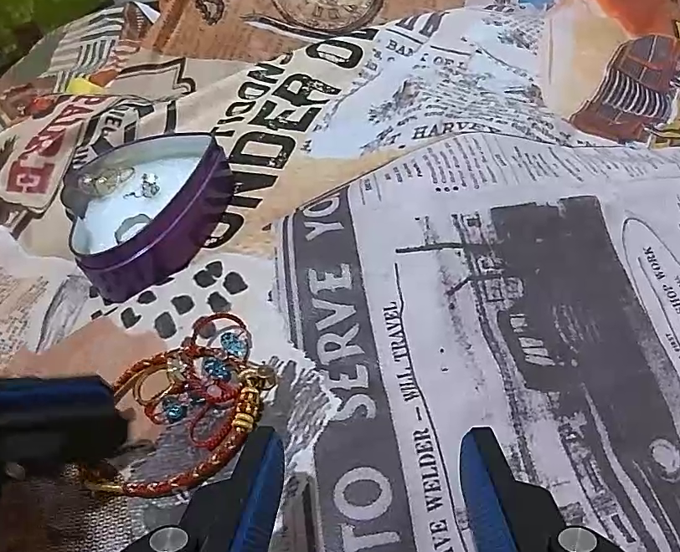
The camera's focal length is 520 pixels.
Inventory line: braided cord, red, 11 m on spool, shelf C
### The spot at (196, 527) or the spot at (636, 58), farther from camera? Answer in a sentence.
Of the spot at (196, 527) and the spot at (636, 58), the more remote from the camera is the spot at (636, 58).

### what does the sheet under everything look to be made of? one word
Fabric

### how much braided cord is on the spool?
11 m

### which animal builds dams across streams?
The beaver

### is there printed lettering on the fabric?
Yes, there is lettering printed across it.

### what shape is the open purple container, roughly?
Like a half circle

